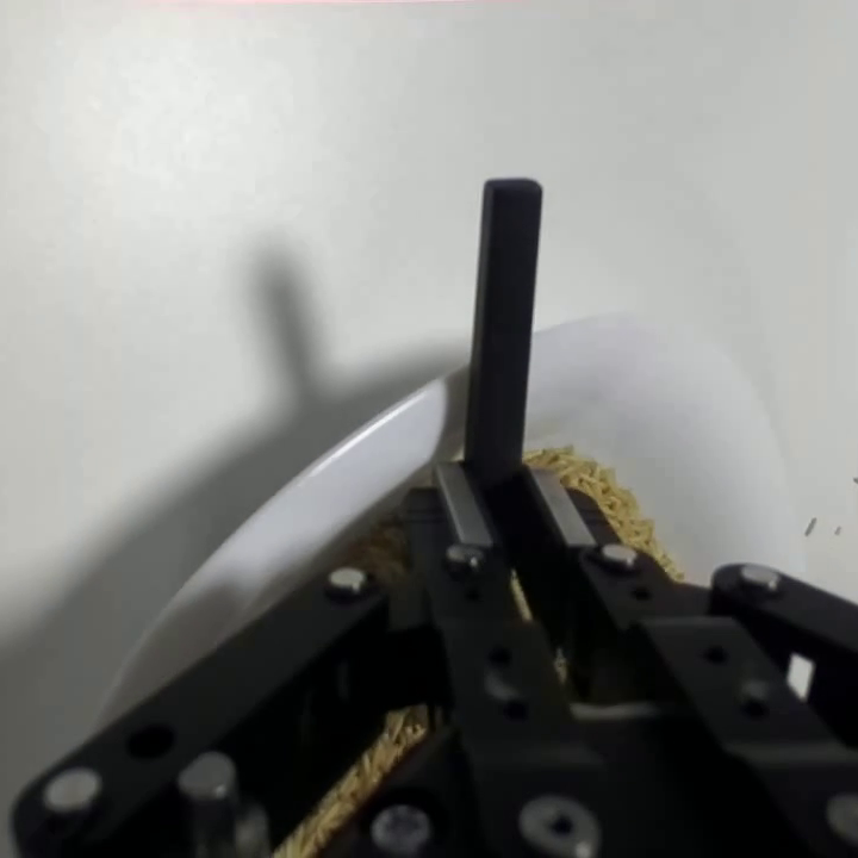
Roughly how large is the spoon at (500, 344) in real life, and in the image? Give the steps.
Real span ≈ 5.5 cm
Edges: (490, 487), (513, 179)
Span in pixels = sqrt((513 - 490)^2 + (487 - 179)^2) = 309 px
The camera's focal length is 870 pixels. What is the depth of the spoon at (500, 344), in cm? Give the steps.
Depth = focal length * real span / span in pixels = 870 * 5.5 / 309 = 15.5 cm
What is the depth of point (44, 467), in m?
0.17
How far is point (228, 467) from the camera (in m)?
0.19
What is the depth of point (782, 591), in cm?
12.0
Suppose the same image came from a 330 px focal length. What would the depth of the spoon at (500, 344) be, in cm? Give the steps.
Depth = focal length * real span / span in pixels = 330 * 5.5 / 309 = 5.9 cm
